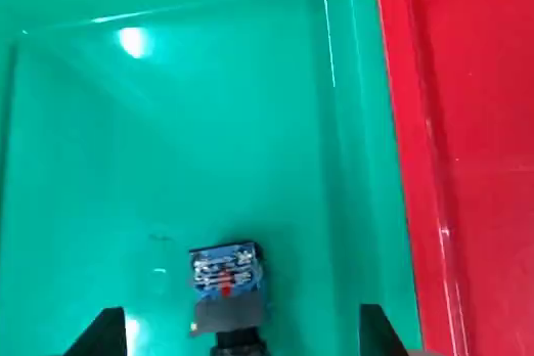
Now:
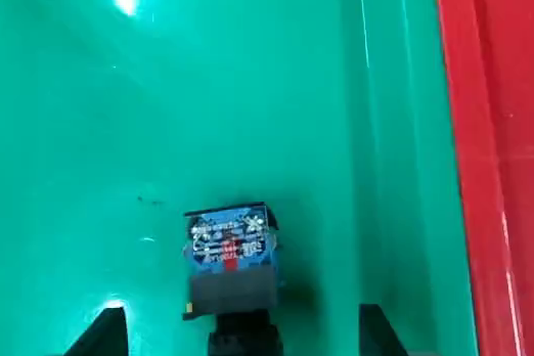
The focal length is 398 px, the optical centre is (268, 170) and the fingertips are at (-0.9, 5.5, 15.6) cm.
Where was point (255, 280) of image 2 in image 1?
[246, 304]
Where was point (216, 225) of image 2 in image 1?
[213, 259]
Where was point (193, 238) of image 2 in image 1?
[196, 271]
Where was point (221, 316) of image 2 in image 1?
[220, 334]
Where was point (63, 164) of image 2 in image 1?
[87, 206]
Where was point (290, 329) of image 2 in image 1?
[276, 343]
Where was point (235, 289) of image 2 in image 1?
[230, 311]
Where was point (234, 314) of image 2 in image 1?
[230, 332]
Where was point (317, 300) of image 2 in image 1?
[299, 319]
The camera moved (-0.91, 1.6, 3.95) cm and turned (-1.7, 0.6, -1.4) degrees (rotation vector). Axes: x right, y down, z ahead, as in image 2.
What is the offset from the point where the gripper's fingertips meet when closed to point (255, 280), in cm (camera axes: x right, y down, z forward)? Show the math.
Match in image 1: (246, 304)
Lens distortion: small
Corrected for the turn = (246, 304) rotated by (1.7, -0.6, 1.4) degrees = (239, 290)
Parallax in x = 239 − 255 = -16 px
Pixels from centre = 239 − 268 = -29 px
Depth = (focal length × move right − pixels from centre × move ahead) ÷ parallax = (398 × (-0.91) − (-29) × 3.95) ÷ (-16) = (-362.18 − (-114.55)) ÷ (-16) = -247.63 ÷ (-16) = 15.5 cm
Right of the camera = (x − centre x) × depth ÷ focal length = (255 − 268) × 15.5 ÷ 398 = -0.5 cm
Down from the camera = (y − centre y) × depth ÷ focal length = (280 − 170) × 15.5 ÷ 398 = 4.3 cm
From the fingertips = (right, down, depth) − fingertips = (-0.5, 4.3, 15.5) − (-0.9, 5.5, 15.6) = (0.4, -1.2, -0.1) cm
Is that point where the fingertips would close? maybe
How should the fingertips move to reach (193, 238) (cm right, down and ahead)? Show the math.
Match in image 1: (196, 271)
Lens distortion: small
Corrected for the turn = (196, 271) rotated by (1.7, -0.6, 1.4) degrees = (190, 257)
Parallax in y = 257 − 238 = 19 px
Pixels from centre = 257 − 170 = 87 px
Depth = (focal length × move down − pixels from centre × move ahead) ÷ parallax = (398 × 1.6 − 87 × 3.95) ÷ 19 = (636.8 − 343.65) ÷ 19 = 293.15 ÷ 19 = 15.4 cm
Right of the camera = (x − centre x) × depth ÷ focal length = (193 − 268) × 15.4 ÷ 398 = -2.9 cm
Down from the camera = (y − centre y) × depth ÷ focal length = (238 − 170) × 15.4 ÷ 398 = 2.6 cm
From the fingertips = (right, down, depth) − fingertips = (-2.9, 2.6, 15.4) − (-0.9, 5.5, 15.6) = (-2.0, -2.9, -0.2) cm
Is that point where the fingertips would close? no
